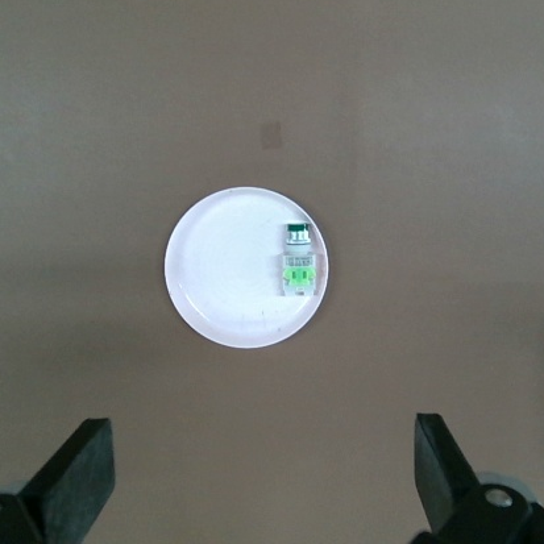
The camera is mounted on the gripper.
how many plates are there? just one
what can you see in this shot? a round white plate with a small clear, white and green object on it, a plain brownish surface, and two dark gripper fingers.
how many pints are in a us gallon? there are 8 pints in a us gallon.
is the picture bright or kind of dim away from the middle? kind of dim
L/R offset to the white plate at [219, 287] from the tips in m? Left 0.083 m.
